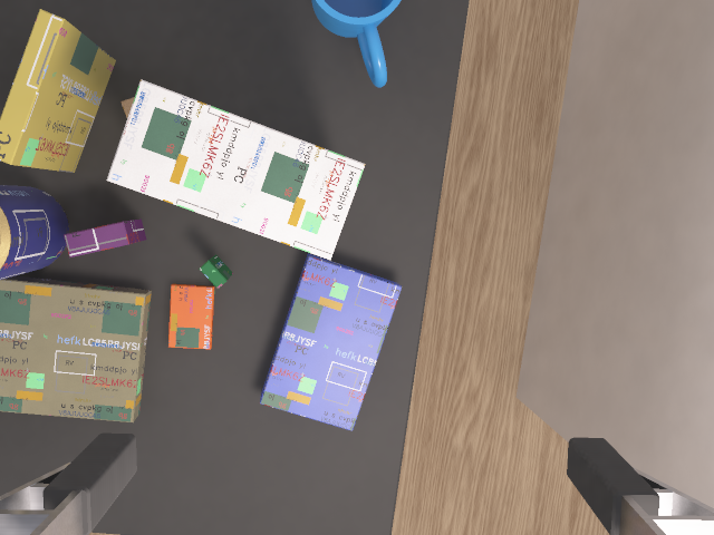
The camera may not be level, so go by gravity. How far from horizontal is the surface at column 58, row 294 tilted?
0°
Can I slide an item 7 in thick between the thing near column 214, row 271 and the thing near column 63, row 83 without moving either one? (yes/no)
no
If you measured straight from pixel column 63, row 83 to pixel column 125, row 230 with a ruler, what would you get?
4 in
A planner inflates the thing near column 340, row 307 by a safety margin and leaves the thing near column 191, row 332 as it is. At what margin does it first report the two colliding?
2 in
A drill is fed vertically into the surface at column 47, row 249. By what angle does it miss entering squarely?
90°
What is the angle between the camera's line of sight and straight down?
8°
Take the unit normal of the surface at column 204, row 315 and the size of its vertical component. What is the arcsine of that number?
90°
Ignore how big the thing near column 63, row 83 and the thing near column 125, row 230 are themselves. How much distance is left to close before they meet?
2 in
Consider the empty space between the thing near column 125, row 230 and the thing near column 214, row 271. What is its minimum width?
2 in
